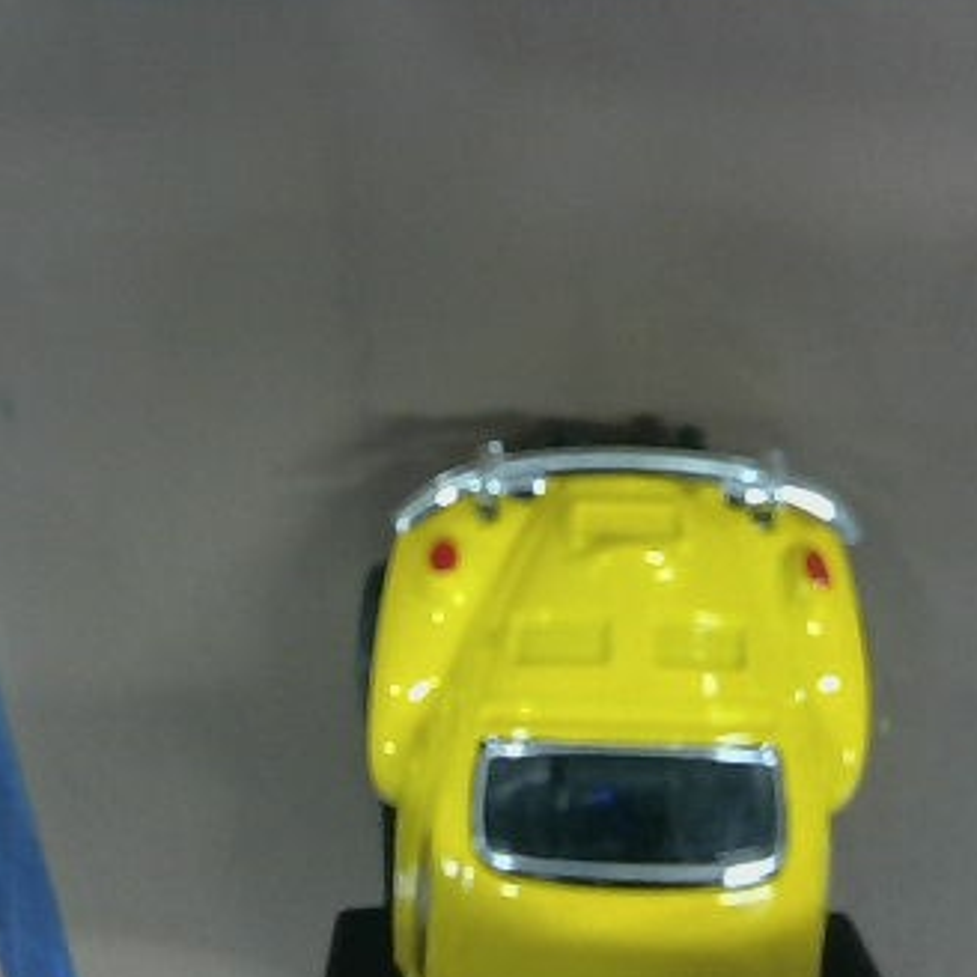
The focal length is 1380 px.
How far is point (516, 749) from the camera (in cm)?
12.1
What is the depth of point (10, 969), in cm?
18.2
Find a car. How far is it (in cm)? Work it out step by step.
Location: (624, 671)
Edge pixels: (391, 826), (829, 826)
Size in pixels = 829 - 391 = 438 px
True size ≈ 4.0 cm
Distance = focal length * true size / size in pixels = 1380 * 4.0 / 438 = 12.6 cm
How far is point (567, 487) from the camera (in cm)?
12.9
